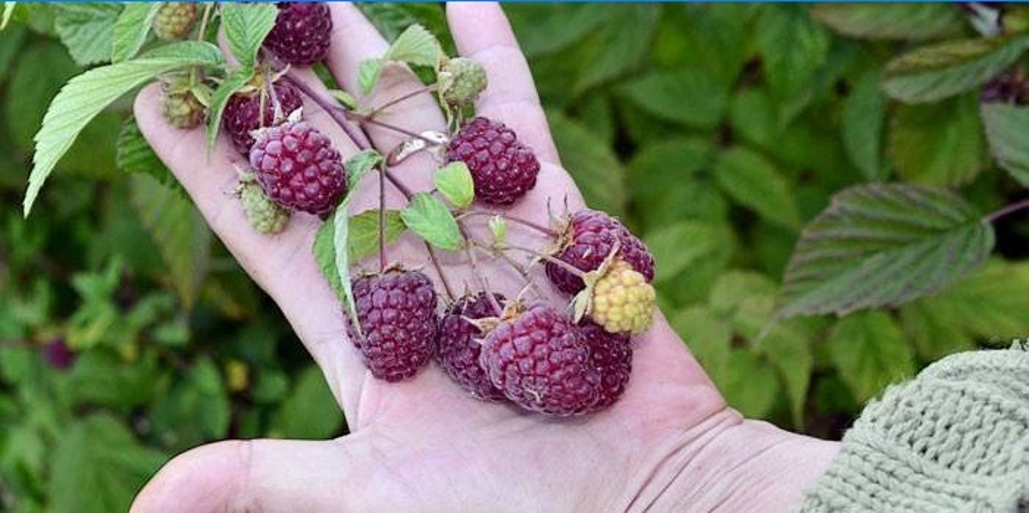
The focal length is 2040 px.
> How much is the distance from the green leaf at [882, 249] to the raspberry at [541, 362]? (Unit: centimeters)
Close to 13.9 centimeters.
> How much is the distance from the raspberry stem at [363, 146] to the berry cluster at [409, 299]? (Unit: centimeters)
Close to 6.2 centimeters.
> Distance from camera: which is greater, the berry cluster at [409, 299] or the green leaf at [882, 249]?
It would be the green leaf.
